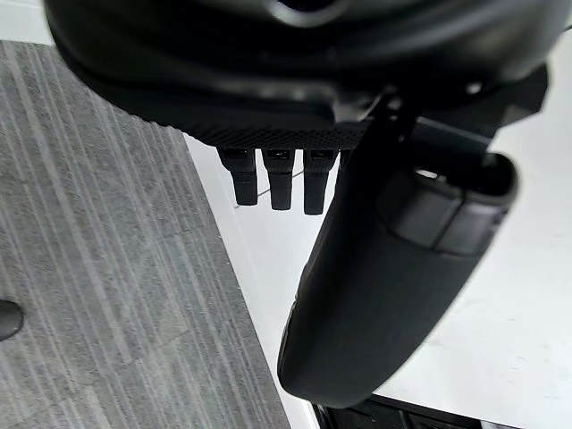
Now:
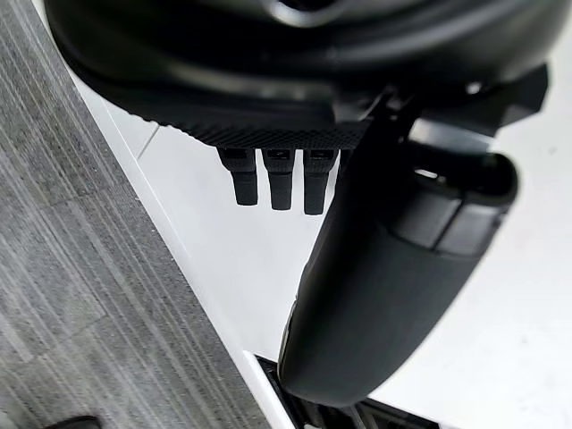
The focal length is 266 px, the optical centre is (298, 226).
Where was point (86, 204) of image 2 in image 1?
[186, 238]
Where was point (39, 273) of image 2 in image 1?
[147, 290]
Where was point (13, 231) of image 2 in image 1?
[135, 254]
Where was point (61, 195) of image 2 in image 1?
[170, 230]
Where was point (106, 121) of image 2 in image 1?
[212, 178]
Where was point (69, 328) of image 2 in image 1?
[161, 338]
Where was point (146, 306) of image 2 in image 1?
[216, 326]
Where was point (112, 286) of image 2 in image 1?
[195, 306]
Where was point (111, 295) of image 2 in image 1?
[193, 313]
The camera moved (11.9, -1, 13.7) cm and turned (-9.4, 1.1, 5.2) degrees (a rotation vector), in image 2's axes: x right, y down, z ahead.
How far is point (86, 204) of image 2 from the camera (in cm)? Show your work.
In image 1: (186, 238)
Lens distortion: small
With the camera's turn undone = (186, 238) rotated by (9.4, -1.1, -5.2) degrees = (179, 205)
Parallax in x = 179 - 86 = 93 px
Pixels from centre = 179 - 298 = -119 px
Depth = (focal length · move right - pixels from centre · move ahead) / parallax = (266 · 11.9 - (-119) · 13.7) / 93 = (3165.4 - (-1630.3)) / 93 = 4795.7 / 93 = 51.6 cm
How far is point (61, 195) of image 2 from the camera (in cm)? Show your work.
In image 1: (170, 230)
Lens distortion: small
With the camera's turn undone = (170, 230) rotated by (9.4, -1.1, -5.2) degrees = (162, 198)
Parallax in x = 162 - 61 = 101 px
Pixels from centre = 162 - 298 = -136 px
Depth = (focal length · move right - pixels from centre · move ahead) / parallax = (266 · 11.9 - (-136) · 13.7) / 101 = (3165.4 - (-1863.2)) / 101 = 5028.6 / 101 = 49.8 cm
